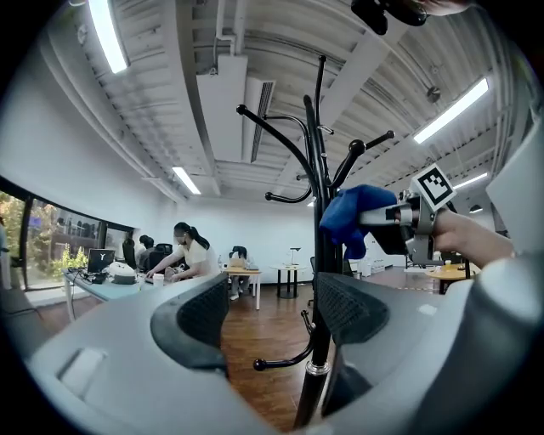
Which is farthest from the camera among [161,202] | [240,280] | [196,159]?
[161,202]

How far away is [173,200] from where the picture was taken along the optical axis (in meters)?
3.419

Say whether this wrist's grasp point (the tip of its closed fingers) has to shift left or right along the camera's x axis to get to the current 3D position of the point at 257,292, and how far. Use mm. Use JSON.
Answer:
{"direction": "left", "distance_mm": 301}

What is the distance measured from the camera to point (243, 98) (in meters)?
1.067

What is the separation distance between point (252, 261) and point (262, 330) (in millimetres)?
1815

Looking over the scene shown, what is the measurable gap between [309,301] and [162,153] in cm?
450.1

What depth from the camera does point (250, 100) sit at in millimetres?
1095

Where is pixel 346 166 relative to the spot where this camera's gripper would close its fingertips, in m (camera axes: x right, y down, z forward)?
(0.092, -0.118, 0.048)

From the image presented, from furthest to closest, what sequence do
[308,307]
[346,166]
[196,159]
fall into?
[196,159], [308,307], [346,166]

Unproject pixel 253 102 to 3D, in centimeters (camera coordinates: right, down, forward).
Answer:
(-21.3, -119.1, 110.8)

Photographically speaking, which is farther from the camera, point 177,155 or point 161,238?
point 161,238

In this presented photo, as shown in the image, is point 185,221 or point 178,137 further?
point 185,221

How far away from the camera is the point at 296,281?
2786mm

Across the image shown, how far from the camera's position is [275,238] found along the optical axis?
374.5cm

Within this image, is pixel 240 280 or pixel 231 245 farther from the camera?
pixel 231 245

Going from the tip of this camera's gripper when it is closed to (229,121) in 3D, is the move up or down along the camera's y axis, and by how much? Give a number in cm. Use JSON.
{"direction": "up", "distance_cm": 119.6}

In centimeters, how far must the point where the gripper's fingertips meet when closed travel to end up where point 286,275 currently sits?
378.7

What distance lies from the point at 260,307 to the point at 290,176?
2757mm

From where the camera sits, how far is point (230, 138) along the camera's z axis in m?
1.610

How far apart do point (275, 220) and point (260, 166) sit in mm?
1705

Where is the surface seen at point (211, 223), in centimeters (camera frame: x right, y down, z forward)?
(-182.1, 26.9, 352.2)

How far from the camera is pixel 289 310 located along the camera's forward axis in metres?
2.090

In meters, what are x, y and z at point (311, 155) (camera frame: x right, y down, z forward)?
(0.090, -0.140, 0.284)

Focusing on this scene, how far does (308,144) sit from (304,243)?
12.551 ft

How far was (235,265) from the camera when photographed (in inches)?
101.86

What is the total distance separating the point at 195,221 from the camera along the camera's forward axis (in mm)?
3437

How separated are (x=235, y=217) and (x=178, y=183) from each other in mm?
2016
